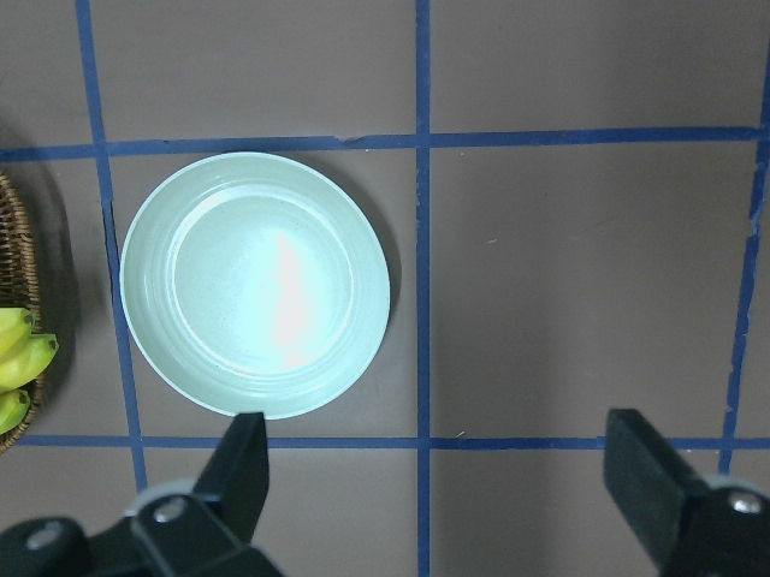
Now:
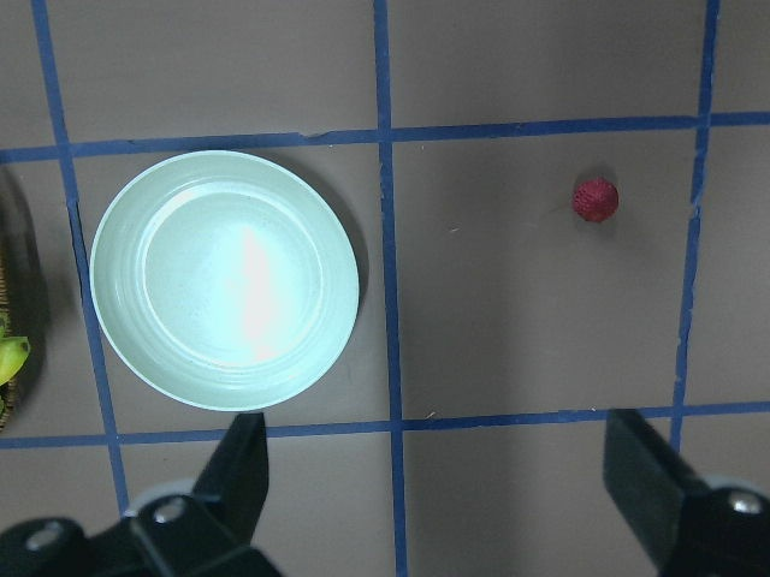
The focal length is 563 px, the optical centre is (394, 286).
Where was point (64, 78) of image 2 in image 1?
[103, 77]
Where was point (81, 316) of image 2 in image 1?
[110, 316]
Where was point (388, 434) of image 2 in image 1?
[414, 452]
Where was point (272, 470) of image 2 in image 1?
[294, 482]
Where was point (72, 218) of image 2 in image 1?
[106, 217]
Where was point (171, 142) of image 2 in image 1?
[206, 143]
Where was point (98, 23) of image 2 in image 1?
[138, 22]
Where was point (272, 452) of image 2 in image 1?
[294, 464]
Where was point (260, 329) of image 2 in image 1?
[287, 337]
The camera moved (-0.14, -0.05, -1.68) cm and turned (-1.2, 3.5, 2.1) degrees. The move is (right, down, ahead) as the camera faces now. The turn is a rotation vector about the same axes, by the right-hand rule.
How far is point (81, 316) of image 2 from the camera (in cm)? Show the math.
In image 1: (110, 316)
Lens distortion: small
Corrected for the turn = (110, 316) rotated by (1.2, -3.5, -2.1) degrees = (67, 316)
Shift in x = 67 - 81 = -14 px
Pixels from centre = 67 - 394 = -327 px
Depth = (focal length · move right - pixels from centre · move ahead) / shift = (563 · (-0.14) - (-327) · (-1.68)) / (-14) = (-78.82 - 549.36) / (-14) = -628.18 / (-14) = 44.9 cm
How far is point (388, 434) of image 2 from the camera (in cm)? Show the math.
In image 1: (414, 452)
Lens distortion: small
Corrected for the turn = (414, 452) rotated by (1.2, -3.5, -2.1) degrees = (385, 439)
Shift in y = 439 - 434 = 5 px, too small to triangulate
Depth by eye ≈ 48.3 cm
